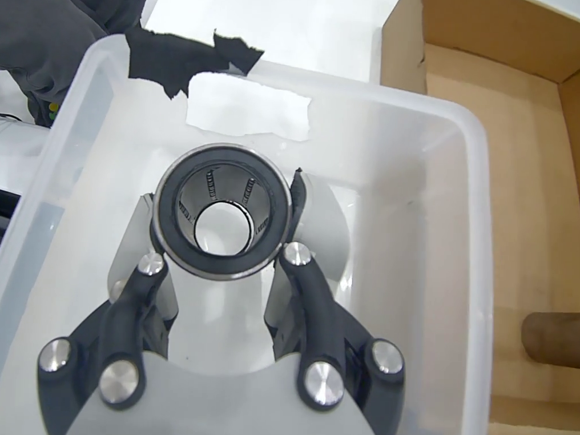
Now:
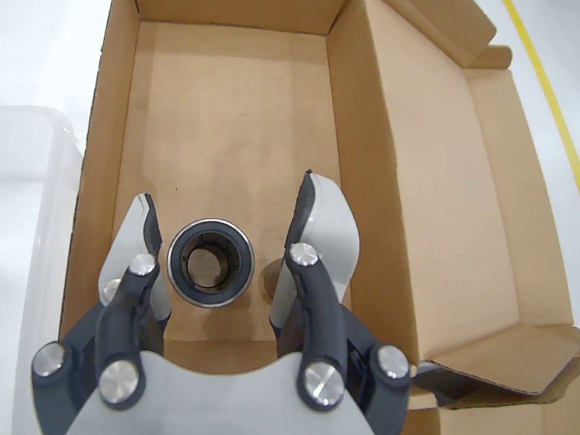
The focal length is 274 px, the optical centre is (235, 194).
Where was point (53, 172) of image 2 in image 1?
[470, 181]
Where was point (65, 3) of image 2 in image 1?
[305, 2]
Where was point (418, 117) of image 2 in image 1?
out of view
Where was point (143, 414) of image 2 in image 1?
on the gripper
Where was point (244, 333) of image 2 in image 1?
[503, 389]
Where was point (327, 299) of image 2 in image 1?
on the gripper
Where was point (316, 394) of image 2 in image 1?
on the gripper
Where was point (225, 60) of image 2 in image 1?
[471, 88]
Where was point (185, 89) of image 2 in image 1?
hidden
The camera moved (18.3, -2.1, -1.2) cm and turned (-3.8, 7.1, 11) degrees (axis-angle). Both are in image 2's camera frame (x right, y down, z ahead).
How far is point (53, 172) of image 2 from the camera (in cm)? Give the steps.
Match in image 1: (470, 181)
Lens distortion: too large to triangulate
Estimated depth ~ 14.1 cm
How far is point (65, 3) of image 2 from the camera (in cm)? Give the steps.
Match in image 1: (305, 2)
Lens distortion: too large to triangulate
Estimated depth ~ 28.5 cm
